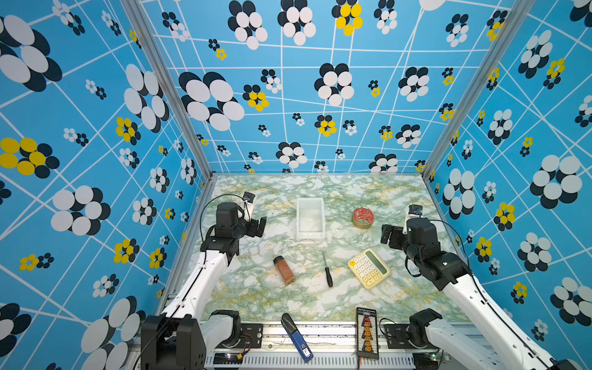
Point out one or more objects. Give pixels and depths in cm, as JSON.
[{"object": "black handled screwdriver", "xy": [329, 280], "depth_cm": 85.6}, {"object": "blue black handheld device", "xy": [286, 320], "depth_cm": 73.3}, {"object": "black board yellow connectors", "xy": [366, 330], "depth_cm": 74.6}, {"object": "white plastic bin", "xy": [310, 211], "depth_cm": 106.9}, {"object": "red gold round tin", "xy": [362, 218], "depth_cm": 100.4}, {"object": "brown spice jar black lid", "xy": [288, 278], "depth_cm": 84.1}]
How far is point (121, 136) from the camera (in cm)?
68.6
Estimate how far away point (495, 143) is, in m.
0.817
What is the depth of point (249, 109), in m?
0.986
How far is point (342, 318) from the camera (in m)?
0.789
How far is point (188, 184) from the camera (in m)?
1.082
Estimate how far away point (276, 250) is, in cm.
95.2
